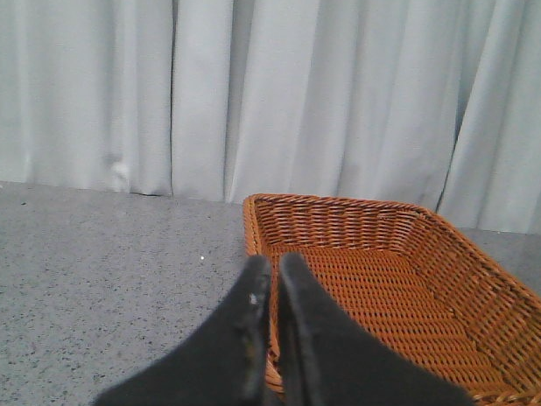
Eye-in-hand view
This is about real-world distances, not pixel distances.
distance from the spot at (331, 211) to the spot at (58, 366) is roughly 333 mm
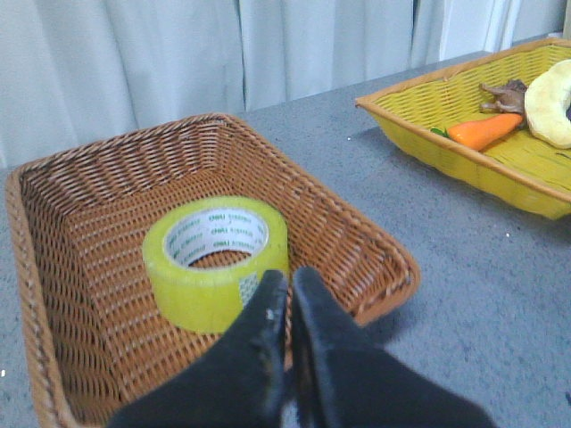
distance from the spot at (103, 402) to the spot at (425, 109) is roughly 491 mm
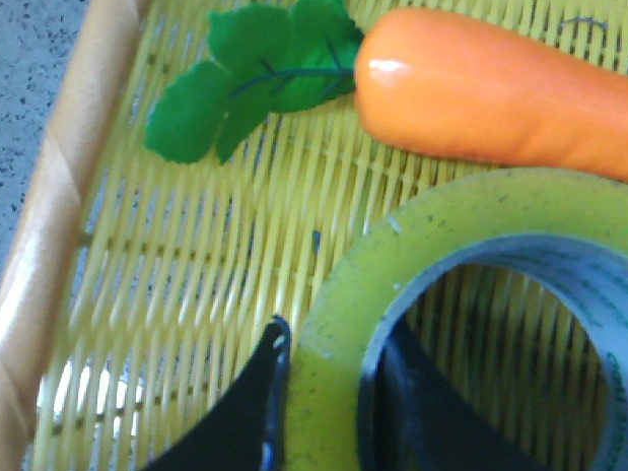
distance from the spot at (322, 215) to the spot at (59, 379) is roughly 89 mm
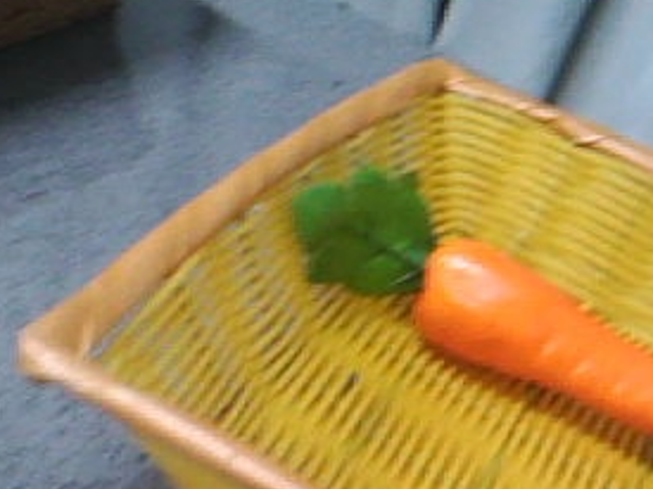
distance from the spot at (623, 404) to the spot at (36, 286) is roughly 207 mm
